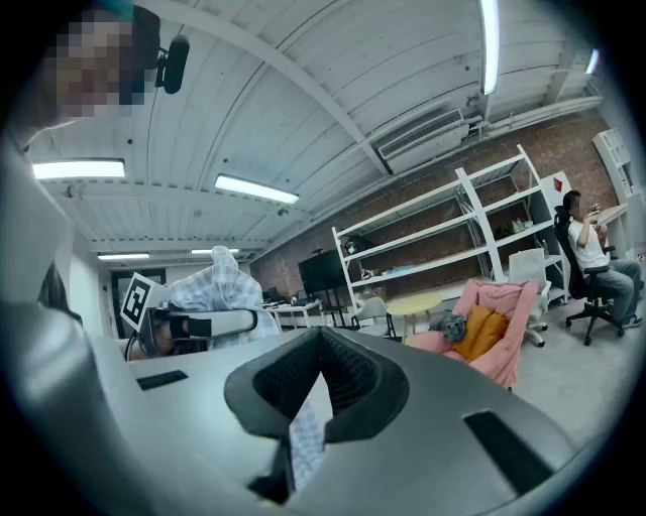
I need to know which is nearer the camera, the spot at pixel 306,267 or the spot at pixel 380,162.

The spot at pixel 380,162

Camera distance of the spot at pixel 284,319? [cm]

449 cm

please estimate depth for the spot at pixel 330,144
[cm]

177 cm

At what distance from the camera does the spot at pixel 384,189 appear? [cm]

256 cm

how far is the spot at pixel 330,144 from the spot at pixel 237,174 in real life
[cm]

136 cm

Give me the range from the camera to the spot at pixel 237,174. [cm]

185 cm

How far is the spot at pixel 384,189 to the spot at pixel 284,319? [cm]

443 cm

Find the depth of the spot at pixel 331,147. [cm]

182 cm

